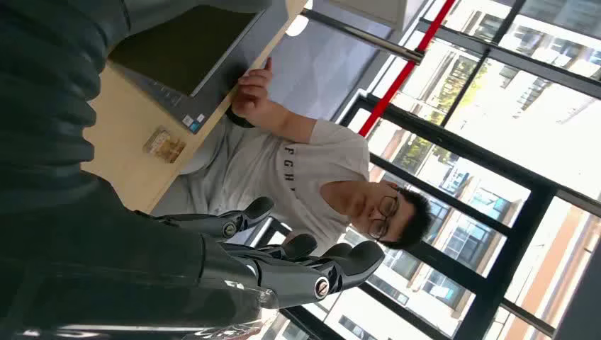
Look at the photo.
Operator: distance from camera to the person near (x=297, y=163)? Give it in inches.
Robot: 37.0
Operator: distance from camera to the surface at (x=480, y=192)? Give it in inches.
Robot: 115.0
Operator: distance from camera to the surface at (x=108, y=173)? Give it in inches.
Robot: 21.5
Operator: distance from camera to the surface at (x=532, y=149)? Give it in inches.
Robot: 112.4
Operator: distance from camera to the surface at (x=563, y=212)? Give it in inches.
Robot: 107.2
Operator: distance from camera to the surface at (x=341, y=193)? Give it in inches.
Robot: 35.6
